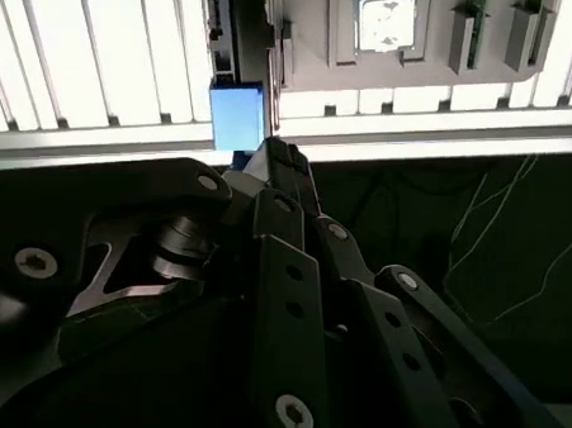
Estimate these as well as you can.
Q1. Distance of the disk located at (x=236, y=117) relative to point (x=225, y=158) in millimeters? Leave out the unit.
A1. 188

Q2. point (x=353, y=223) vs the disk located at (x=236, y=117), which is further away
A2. point (x=353, y=223)

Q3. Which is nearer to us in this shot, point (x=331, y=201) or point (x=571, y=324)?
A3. point (x=331, y=201)

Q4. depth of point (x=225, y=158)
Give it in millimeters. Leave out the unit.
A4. 380

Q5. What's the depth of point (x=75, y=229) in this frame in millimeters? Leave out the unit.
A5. 80

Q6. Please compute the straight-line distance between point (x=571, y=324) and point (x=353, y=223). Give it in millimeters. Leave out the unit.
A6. 827

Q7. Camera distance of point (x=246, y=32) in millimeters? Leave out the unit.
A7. 180

